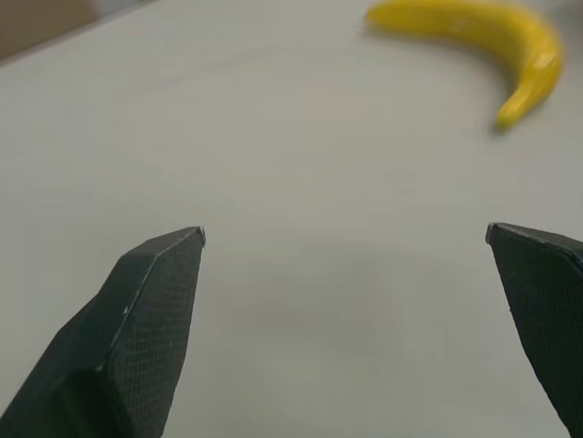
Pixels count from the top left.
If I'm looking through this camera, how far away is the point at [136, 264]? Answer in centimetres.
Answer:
About 7.2 cm.
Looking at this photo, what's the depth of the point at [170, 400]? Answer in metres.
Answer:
Depth: 0.077 m.
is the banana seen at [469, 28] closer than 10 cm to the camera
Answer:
Nope.
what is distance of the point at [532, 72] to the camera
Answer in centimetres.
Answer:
It's about 21.7 cm away.
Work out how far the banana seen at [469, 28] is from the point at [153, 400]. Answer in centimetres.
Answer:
Roughly 27.5 cm in a straight line.
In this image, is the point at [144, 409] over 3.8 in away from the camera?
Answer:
Nope.
